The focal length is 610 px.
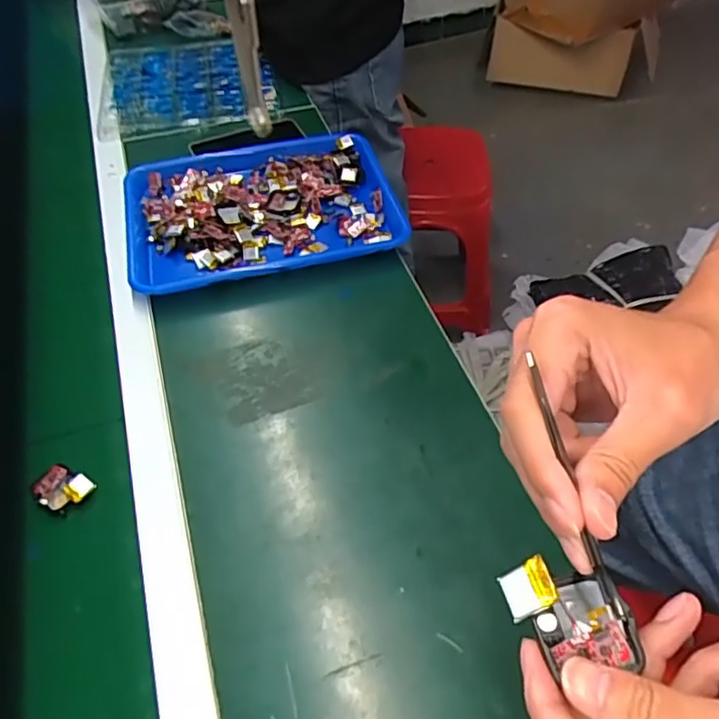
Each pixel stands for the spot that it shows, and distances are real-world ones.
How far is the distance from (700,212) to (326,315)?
1541 millimetres

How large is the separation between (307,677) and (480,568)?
15.6 centimetres

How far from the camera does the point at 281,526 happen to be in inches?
20.65

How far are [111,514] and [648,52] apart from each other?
233.4 centimetres

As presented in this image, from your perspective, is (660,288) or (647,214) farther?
(647,214)

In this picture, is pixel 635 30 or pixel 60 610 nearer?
pixel 60 610

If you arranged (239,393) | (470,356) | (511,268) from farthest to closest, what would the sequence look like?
1. (511,268)
2. (470,356)
3. (239,393)

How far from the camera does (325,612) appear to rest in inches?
18.96

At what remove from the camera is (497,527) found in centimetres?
50.6

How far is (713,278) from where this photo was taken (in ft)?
0.95

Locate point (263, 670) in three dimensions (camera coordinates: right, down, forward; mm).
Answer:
(-72, 233, 457)

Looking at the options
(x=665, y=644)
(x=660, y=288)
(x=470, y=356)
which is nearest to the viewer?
(x=665, y=644)

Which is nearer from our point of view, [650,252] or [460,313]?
[650,252]

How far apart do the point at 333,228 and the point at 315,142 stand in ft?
0.54

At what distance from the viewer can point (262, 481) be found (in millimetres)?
550

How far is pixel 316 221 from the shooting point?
2.497 feet

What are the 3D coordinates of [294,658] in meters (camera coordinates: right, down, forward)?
(-0.049, 0.226, 0.461)

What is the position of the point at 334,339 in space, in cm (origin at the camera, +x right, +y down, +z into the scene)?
(-2.7, -2.2, 66.1)

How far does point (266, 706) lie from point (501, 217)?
1.52 meters

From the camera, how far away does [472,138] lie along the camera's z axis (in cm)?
133.0

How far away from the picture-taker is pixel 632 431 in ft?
0.79

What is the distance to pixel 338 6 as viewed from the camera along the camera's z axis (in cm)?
88.5

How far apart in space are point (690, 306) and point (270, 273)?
504 millimetres
